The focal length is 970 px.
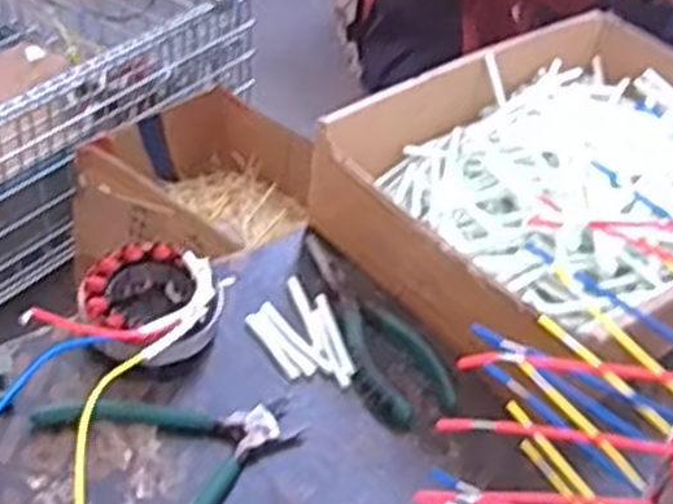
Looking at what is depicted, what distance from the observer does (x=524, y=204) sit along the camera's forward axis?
69.8 centimetres

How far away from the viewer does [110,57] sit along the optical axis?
1218 mm

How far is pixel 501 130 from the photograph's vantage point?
2.425 feet

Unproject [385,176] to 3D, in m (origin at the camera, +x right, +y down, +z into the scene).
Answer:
(0.034, -0.056, 0.721)

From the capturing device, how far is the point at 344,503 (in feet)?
1.802

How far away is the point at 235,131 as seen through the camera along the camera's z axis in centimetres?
127.4

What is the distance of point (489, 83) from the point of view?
29.82 inches

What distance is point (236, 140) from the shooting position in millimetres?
1279

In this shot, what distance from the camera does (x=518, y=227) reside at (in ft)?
2.259

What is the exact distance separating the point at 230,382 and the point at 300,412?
1.85 inches

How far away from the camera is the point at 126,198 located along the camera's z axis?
1.147 m

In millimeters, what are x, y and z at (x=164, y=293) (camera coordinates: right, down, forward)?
(-117, 27, 643)

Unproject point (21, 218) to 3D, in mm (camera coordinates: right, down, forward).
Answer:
(-393, -42, 1173)
